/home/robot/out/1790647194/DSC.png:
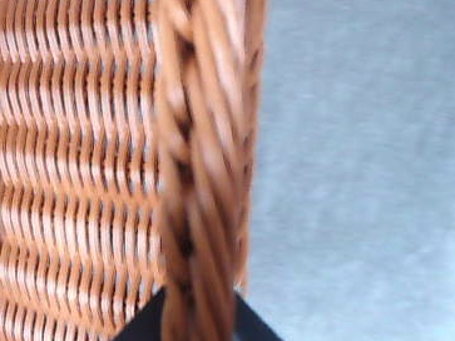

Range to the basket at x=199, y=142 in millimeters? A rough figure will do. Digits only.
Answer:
95
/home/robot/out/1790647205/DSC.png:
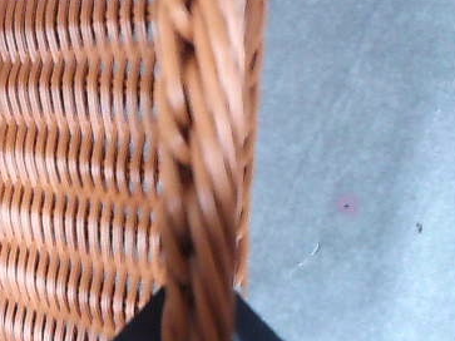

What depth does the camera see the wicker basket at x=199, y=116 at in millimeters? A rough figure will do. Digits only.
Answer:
94
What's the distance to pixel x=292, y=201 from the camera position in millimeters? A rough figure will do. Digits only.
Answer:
294
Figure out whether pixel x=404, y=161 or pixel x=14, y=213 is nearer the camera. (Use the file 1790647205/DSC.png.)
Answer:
pixel x=14, y=213
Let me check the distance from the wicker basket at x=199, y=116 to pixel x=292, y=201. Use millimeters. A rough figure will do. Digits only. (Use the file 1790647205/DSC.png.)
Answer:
205
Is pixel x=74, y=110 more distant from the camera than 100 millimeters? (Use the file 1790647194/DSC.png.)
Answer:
Yes.
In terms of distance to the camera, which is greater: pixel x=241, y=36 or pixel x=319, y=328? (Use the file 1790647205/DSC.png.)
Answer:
pixel x=319, y=328
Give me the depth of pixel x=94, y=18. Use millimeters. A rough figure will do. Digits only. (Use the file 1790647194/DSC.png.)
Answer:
184
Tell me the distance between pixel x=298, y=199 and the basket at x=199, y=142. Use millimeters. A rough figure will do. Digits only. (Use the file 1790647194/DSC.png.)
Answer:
206
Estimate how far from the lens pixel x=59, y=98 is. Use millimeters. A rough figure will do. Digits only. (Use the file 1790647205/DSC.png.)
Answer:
192
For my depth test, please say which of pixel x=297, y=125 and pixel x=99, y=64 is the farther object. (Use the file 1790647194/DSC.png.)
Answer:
pixel x=297, y=125
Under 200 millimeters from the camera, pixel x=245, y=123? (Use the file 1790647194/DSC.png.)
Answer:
Yes.
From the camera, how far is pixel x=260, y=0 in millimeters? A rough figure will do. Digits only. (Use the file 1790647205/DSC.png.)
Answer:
105
